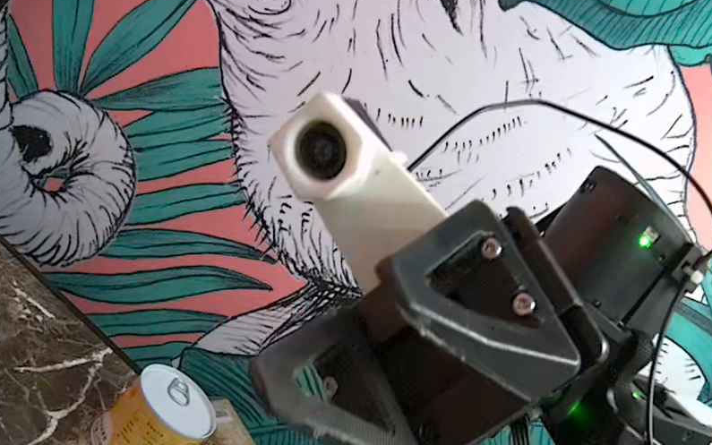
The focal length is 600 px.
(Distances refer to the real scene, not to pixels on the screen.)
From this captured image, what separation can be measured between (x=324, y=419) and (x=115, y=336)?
606mm

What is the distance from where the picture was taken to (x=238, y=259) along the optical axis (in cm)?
69.2

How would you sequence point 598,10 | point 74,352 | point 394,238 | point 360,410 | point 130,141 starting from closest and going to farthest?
1. point 360,410
2. point 394,238
3. point 74,352
4. point 598,10
5. point 130,141

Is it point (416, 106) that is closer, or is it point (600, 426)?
point (600, 426)

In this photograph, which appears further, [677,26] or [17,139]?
[17,139]

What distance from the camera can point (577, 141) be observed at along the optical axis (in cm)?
63.8

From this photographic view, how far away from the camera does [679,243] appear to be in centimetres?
25.7

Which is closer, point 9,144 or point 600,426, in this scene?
point 600,426

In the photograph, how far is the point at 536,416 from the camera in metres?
0.234

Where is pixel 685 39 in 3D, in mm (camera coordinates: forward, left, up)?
(617, -343, 175)

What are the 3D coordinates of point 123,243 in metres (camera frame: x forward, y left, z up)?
(0.705, 0.250, -0.028)

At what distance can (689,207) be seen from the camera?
62.9 centimetres

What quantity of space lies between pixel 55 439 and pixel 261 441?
0.264m

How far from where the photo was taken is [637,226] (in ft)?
0.850

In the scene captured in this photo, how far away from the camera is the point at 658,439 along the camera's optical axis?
10.45 inches

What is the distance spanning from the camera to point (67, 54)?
2.291 feet

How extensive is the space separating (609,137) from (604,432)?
44.0cm

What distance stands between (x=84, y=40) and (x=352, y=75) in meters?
0.275

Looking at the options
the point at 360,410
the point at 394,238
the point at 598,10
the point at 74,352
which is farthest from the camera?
the point at 598,10

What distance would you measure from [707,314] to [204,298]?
22.53 inches

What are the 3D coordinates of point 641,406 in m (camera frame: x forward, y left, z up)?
(0.266, -0.137, -0.082)

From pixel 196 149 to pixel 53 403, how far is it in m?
0.286

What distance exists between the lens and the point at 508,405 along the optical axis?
0.198 metres
